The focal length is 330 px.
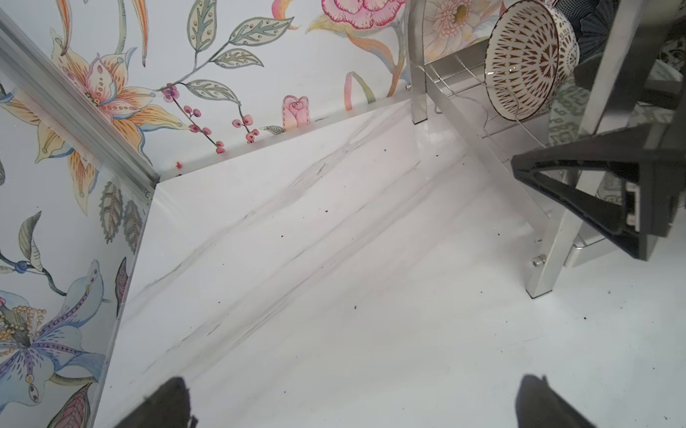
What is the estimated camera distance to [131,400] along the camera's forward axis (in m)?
0.348

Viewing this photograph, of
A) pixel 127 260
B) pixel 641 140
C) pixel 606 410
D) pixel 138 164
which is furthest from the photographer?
pixel 138 164

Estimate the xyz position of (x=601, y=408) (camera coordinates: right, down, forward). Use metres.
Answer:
(0.192, 0.135, 0.242)

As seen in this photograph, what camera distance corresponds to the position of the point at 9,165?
0.389 m

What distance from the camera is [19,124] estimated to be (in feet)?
1.348

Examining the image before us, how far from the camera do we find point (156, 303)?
407mm

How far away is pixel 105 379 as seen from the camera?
0.368 meters

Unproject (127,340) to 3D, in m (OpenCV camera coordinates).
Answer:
(-0.244, 0.134, 0.389)

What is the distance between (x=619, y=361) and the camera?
0.254m

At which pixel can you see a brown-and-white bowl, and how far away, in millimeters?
(530,58), 355 millimeters

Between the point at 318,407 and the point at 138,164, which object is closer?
the point at 318,407

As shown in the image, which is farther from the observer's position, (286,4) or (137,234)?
(137,234)

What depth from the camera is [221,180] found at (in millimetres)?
506

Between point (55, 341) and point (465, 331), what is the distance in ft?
1.469

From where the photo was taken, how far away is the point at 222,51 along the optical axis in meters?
0.464

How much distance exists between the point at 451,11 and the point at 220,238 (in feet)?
1.455

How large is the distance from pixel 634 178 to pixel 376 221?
0.872 ft

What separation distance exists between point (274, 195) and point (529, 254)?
1.033 feet
